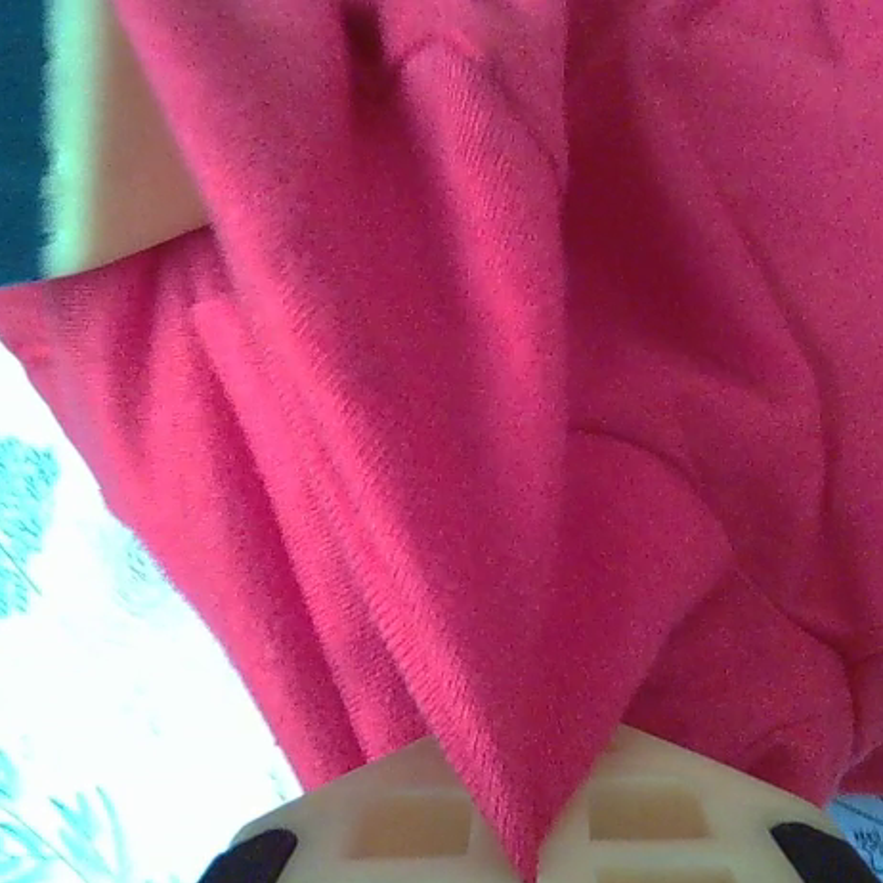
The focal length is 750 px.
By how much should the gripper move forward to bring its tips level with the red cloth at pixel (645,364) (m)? Estimated 0.065 meters.
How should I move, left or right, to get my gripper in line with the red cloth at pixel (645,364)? I'm going with right.
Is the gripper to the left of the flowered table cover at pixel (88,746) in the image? No
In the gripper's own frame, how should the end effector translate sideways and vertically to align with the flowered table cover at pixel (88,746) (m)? The gripper should go 0.106 meters to the left and 0.068 meters down.
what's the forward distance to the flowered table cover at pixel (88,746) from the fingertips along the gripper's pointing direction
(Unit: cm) 6.5 centimeters more.
